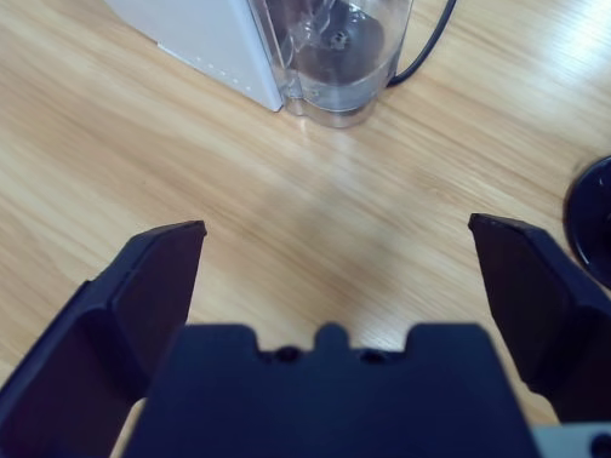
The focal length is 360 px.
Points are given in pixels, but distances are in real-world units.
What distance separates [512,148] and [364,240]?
0.14 m

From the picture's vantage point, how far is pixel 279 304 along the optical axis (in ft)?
0.89

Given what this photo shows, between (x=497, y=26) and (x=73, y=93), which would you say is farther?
(x=73, y=93)

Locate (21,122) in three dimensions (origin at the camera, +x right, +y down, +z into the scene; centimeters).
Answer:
(-24.4, -9.1, 32.6)

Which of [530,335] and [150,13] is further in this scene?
[150,13]

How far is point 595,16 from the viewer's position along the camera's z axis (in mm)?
283

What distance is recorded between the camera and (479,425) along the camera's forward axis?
0.04 metres

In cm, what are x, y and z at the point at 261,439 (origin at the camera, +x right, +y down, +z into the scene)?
(-0.5, 2.6, 4.4)

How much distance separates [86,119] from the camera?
31.9cm

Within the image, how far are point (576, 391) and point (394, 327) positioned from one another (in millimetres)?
187

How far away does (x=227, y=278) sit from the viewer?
279mm

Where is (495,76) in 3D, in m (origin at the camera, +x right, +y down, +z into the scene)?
(0.153, -0.123, 0.284)

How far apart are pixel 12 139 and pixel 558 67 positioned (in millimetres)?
459

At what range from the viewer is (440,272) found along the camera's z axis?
0.26m

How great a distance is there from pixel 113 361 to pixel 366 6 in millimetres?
183

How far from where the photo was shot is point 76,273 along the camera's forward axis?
0.29 meters

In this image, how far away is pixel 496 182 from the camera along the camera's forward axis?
0.881 ft

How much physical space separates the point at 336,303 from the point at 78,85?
289mm

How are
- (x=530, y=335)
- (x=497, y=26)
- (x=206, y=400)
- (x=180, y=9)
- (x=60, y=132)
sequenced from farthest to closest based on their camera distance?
(x=60, y=132) → (x=497, y=26) → (x=180, y=9) → (x=530, y=335) → (x=206, y=400)

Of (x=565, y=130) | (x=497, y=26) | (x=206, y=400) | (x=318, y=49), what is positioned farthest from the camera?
(x=497, y=26)

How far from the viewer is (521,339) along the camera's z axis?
0.09 m

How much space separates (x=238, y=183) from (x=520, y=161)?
22.1 cm

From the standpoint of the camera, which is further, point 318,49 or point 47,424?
point 318,49
